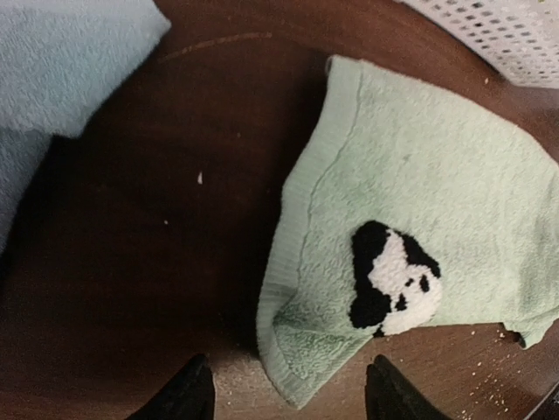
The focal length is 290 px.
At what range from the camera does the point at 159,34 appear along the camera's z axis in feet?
0.283

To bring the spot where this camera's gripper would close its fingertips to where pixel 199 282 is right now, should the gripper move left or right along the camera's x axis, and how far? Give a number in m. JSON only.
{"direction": "left", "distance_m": 0.036}

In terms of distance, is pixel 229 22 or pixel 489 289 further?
pixel 489 289

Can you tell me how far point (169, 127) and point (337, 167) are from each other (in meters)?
0.071

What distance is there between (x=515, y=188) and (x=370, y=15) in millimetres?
171

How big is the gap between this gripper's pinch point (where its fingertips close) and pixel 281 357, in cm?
1.5

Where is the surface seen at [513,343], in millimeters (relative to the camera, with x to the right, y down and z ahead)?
(233, 128, 222)

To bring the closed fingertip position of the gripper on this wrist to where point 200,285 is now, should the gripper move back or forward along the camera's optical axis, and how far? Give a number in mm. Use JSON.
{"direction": "forward", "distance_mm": 18}

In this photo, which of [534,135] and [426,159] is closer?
[426,159]

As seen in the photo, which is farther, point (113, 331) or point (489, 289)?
point (489, 289)

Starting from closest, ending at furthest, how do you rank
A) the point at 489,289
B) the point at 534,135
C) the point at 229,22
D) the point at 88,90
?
the point at 88,90
the point at 229,22
the point at 489,289
the point at 534,135

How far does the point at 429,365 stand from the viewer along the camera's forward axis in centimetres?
16.4

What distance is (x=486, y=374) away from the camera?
0.659ft

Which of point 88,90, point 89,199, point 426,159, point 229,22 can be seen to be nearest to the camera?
point 88,90

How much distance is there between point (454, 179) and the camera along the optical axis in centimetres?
15.6

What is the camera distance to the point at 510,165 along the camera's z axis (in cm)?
18.2

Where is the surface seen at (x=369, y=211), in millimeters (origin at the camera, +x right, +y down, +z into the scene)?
(37, -3, 130)

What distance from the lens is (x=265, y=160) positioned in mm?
121

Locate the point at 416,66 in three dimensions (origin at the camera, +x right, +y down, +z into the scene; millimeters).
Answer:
(84, -99, 161)

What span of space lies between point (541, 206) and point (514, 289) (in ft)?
0.295

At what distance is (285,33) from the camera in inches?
4.93

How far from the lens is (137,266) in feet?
0.332

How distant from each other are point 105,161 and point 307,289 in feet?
0.304

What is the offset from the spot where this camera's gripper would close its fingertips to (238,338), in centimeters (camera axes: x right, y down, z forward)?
(-2.2, -0.3, 2.3)

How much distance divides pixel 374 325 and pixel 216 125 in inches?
4.24

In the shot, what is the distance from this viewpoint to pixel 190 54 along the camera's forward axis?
0.108m

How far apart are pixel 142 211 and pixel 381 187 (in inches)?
4.08
